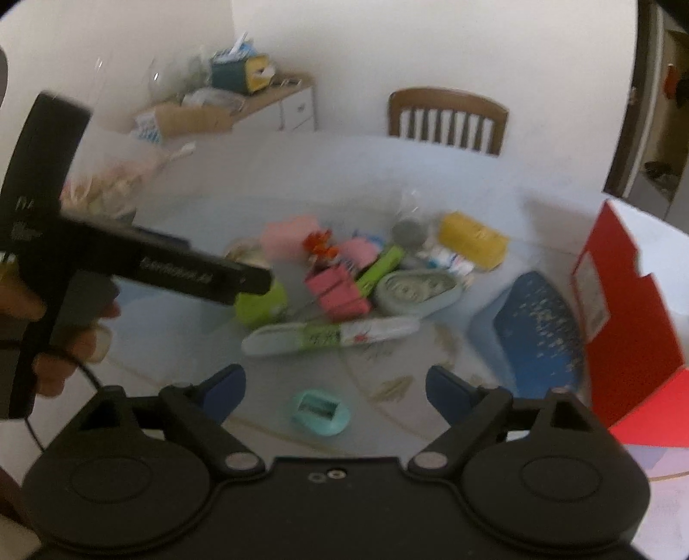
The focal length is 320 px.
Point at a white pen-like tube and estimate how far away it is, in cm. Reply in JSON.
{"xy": [327, 334], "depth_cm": 27.4}
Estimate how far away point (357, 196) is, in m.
0.46
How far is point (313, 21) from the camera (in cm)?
90.9
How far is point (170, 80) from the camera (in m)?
0.71
